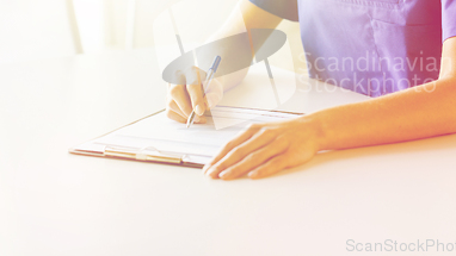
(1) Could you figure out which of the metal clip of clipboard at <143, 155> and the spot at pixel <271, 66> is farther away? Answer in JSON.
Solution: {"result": "spot at pixel <271, 66>"}
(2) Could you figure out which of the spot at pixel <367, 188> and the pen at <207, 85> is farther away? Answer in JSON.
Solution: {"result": "pen at <207, 85>"}
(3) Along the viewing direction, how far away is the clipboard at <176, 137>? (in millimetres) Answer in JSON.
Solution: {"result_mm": 967}
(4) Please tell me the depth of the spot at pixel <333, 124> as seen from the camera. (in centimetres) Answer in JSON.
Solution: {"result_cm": 92.4}
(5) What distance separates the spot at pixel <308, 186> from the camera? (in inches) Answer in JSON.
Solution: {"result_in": 33.2}
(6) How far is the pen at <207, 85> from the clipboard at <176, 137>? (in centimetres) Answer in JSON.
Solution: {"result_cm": 13.8}
